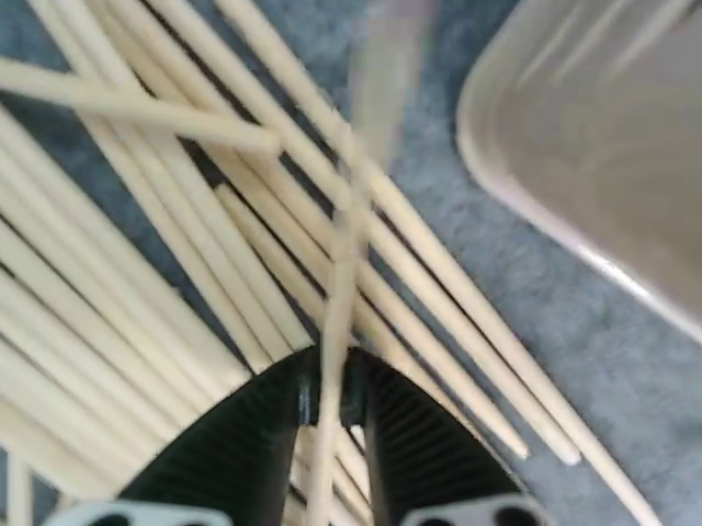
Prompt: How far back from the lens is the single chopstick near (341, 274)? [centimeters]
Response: 11.4 centimeters

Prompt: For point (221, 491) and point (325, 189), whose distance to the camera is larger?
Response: point (325, 189)

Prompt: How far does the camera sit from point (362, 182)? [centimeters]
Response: 10.7 centimeters

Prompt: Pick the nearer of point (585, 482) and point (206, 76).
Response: point (206, 76)

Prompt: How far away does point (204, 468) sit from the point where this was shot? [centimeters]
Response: 8.2 centimeters

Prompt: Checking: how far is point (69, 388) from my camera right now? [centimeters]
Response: 11.7 centimeters

